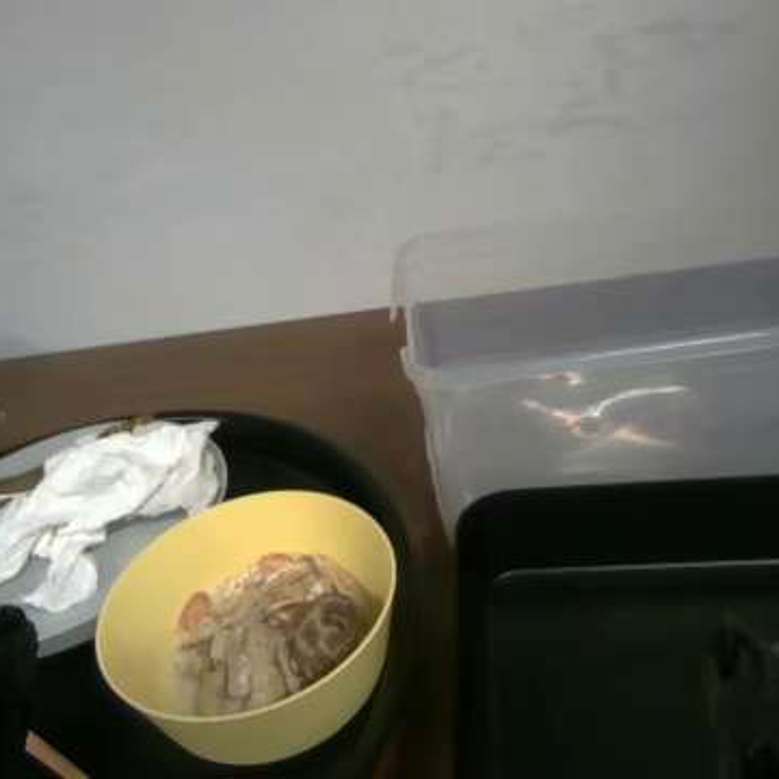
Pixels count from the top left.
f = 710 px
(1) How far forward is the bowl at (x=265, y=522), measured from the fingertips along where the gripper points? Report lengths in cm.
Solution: 20.2
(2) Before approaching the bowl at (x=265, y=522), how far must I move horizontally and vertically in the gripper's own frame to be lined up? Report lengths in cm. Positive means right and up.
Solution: [-4.9, -12.4]
